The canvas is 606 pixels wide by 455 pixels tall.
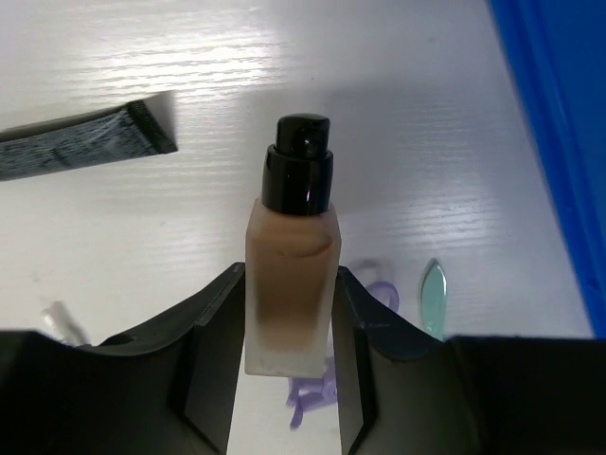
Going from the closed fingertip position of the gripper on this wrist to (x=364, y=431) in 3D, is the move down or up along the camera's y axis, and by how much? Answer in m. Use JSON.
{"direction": "down", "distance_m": 0.022}

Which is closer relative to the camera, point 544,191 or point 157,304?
point 544,191

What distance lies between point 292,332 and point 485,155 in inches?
4.27

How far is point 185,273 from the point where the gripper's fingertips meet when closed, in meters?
0.063

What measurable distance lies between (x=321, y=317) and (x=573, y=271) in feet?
0.448

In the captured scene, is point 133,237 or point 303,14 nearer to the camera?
point 303,14

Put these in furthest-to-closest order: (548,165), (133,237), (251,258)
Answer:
(133,237) > (548,165) > (251,258)

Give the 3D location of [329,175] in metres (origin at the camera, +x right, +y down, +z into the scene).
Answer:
(0.009, -0.018, 0.122)

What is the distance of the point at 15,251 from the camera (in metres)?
0.178

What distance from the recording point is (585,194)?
15.8 centimetres

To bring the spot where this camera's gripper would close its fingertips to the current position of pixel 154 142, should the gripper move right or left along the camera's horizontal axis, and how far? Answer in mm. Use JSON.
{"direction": "left", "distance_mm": 52}

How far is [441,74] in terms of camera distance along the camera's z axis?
0.466 feet

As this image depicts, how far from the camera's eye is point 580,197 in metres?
0.158

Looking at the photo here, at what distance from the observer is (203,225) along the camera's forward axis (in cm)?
17.2

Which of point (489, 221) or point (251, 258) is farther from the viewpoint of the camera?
point (489, 221)

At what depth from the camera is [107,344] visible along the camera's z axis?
2.77 inches

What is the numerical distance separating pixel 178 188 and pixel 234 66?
0.186 ft

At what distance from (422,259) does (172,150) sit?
0.124 metres

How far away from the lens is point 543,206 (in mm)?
167

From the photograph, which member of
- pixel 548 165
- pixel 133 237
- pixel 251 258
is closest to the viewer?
pixel 251 258

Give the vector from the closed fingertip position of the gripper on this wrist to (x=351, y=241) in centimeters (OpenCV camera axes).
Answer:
(2.9, -1.2, 2.6)

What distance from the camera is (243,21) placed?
13.4 centimetres

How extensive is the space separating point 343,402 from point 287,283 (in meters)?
0.042

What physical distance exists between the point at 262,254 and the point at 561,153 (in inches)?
5.01

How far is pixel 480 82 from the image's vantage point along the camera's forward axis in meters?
0.143

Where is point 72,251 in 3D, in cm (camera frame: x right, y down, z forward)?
(-11.1, 1.0, 17.8)

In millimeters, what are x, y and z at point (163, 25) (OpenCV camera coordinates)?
(-51, -75, 134)
